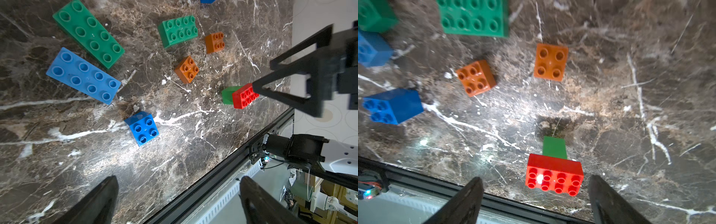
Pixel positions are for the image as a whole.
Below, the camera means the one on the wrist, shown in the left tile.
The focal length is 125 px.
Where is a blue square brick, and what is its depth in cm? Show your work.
Position in the image: (143, 128)
Edge pixels: (132, 133), (153, 120)
Span in pixels = √((153 - 132)² + (133 - 120)²) = 25 px
Actual span ≈ 3.1 cm
Depth = focal length · actual span / span in pixels = 125 · 3.1 / 25 = 15.5 cm
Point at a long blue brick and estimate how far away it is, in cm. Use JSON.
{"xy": [83, 76], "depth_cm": 14.1}
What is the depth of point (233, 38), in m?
0.31
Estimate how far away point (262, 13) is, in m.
0.37
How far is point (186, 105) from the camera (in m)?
0.25
